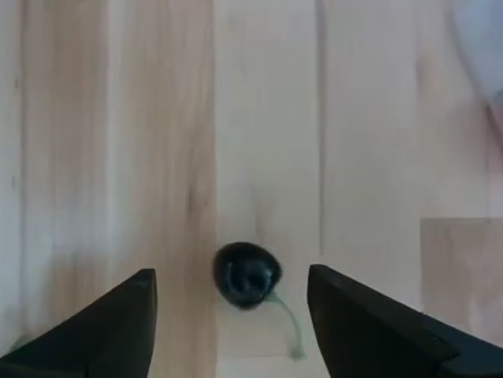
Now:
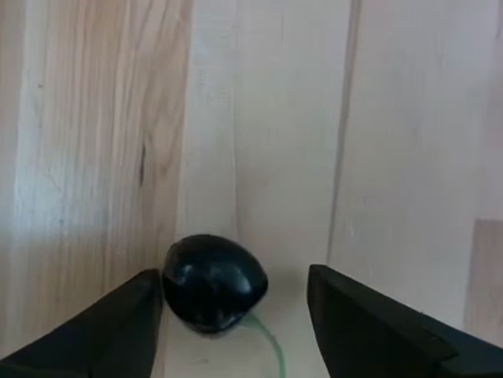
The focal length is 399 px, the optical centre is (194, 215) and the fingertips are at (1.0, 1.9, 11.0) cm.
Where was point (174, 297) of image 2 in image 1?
[221, 284]
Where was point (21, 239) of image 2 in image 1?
[114, 255]
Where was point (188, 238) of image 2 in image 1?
[228, 245]
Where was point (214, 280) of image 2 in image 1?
[247, 271]
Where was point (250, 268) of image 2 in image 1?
[271, 262]
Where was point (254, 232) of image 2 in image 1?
[269, 237]
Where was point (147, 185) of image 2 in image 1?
[195, 212]
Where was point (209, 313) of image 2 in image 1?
[244, 294]
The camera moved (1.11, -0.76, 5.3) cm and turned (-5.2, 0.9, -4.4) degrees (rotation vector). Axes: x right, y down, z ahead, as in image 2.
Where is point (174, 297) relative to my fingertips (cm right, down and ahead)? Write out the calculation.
Match in image 1: (221, 284)
Lens distortion: small
Corrected for the turn = (221, 284) rotated by (5.2, -0.9, 4.4) degrees = (211, 249)
Parallax in y = 249 − 297 = -48 px
Pixels from centre = 249 − 215 = 34 px
Depth = (focal length × move down − pixels from centre × move ahead) / parallax = (399 × (-0.76) − 34 × 5.3) / (-48) = (-303.24 − 180.2) / (-48) = -483.44 / (-48) = 10.1 cm
Right of the camera = (x − centre x) × depth / focal length = (174 − 194) × 10.1 / 399 = -0.5 cm
Down from the camera = (y − centre y) × depth / focal length = (297 − 215) × 10.1 / 399 = 2.1 cm
From the fingertips = (right, down, depth) − fingertips = (-0.5, 2.1, 10.1) − (1.0, 1.9, 11.0) = (-1.5, 0.2, -0.9) cm
Would closing now pinch that exact spot? yes
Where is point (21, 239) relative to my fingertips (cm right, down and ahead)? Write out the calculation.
Match in image 1: (114, 255)
Lens distortion: small
Corrected for the turn = (114, 255) rotated by (5.2, -0.9, 4.4) degrees = (106, 212)
Parallax in x = 106 − 21 = 85 px
Pixels from centre = 106 − 194 = -88 px
Depth = (focal length × move right − pixels from centre × move ahead) / parallax = (399 × 1.11 − (-88) × 5.3) / 85 = (442.89 − (-466.4)) / 85 = 909.29 / 85 = 10.7 cm
Right of the camera = (x − centre x) × depth / focal length = (21 − 194) × 10.7 / 399 = -4.6 cm
Down from the camera = (y − centre y) × depth / focal length = (239 − 215) × 10.7 / 399 = 0.6 cm
From the fingertips = (right, down, depth) − fingertips = (-4.6, 0.6, 10.7) − (1.0, 1.9, 11.0) = (-5.6, -1.3, -0.3) cm
Would closing now pinch that exact spot? no
